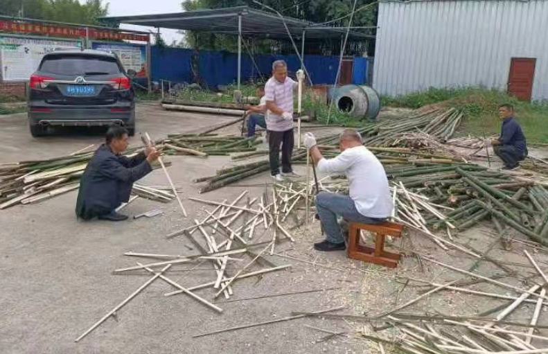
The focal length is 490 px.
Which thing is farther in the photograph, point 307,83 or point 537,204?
point 307,83

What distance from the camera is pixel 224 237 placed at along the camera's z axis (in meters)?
5.33

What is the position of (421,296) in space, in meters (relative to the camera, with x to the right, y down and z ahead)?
(1.21, 0.98, 4.02)

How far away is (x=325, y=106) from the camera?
50.5 feet

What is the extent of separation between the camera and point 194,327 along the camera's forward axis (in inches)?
141

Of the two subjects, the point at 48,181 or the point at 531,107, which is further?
the point at 531,107

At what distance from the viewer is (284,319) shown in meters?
3.70

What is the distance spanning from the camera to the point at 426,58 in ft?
66.0

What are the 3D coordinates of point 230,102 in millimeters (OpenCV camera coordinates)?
(-1432, -2455, 16125)

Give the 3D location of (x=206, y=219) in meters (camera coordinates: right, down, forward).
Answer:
(-0.79, 0.50, 5.74)

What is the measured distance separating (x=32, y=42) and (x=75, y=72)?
6403 mm

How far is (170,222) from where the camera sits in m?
5.72

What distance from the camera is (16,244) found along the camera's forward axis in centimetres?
498

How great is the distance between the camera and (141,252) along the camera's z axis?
486 centimetres

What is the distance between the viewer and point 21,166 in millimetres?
7078

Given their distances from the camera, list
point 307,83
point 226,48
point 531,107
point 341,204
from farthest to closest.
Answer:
point 226,48
point 307,83
point 531,107
point 341,204

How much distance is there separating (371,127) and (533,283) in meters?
7.45

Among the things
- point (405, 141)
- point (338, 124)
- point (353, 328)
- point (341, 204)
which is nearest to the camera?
point (353, 328)

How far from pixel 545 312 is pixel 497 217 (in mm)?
2006

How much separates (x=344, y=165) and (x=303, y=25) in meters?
15.7

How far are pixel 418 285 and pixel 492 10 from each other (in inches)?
699

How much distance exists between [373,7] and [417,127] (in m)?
13.9

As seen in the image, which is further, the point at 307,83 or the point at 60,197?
the point at 307,83
